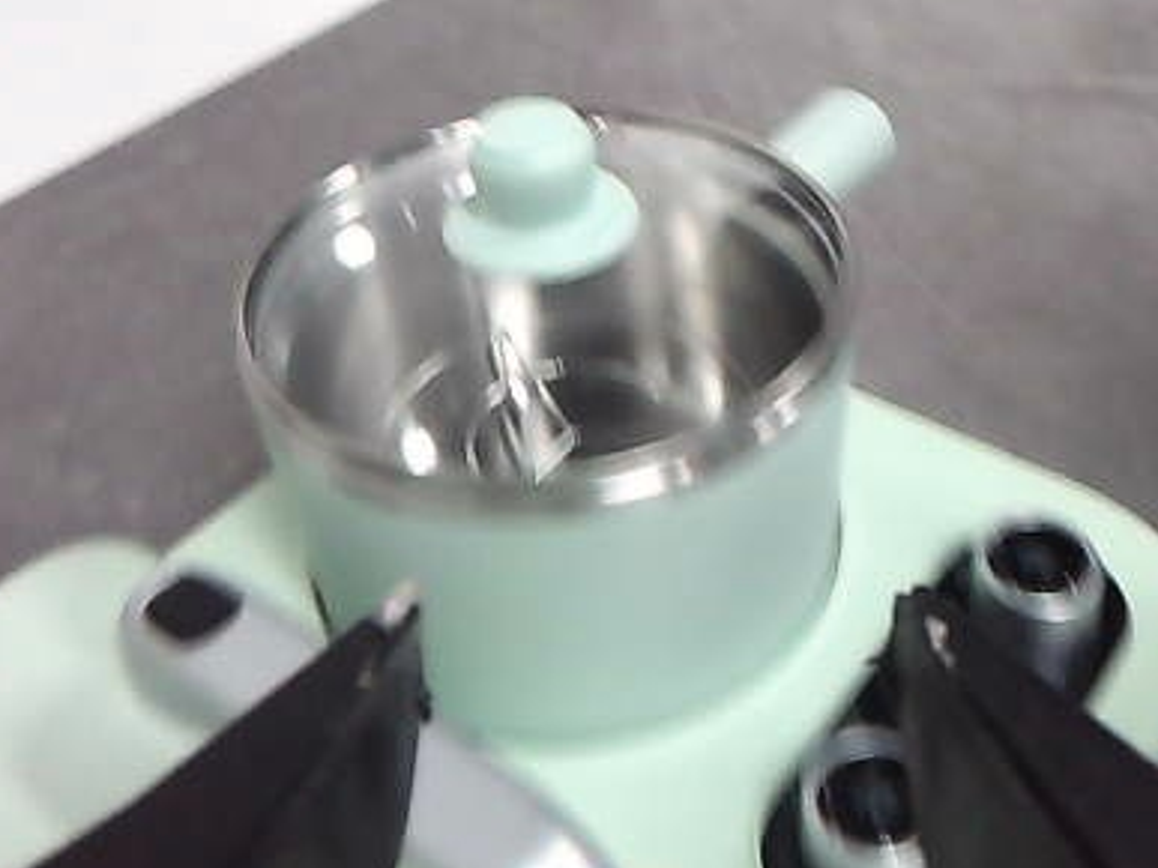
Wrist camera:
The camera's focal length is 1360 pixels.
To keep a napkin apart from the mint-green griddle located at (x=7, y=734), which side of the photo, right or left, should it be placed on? right
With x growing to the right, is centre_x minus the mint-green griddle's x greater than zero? yes
